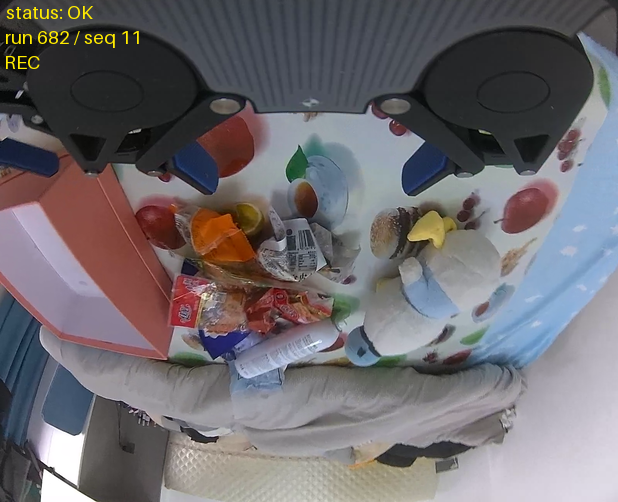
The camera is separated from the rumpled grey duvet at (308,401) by 64 cm.
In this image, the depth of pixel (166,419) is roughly 130 cm.
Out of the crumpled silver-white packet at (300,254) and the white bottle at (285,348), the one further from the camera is the white bottle.
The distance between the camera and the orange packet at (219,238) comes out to 32 cm.
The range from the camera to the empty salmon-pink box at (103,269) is 28 cm.
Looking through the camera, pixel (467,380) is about 61 cm away.
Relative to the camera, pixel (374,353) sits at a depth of 40 cm.
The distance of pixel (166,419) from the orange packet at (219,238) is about 151 cm.
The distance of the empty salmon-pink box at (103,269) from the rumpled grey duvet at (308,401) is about 54 cm.
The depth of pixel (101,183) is 26 cm.
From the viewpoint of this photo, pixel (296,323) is 53 cm away.
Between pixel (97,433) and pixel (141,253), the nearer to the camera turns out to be pixel (141,253).
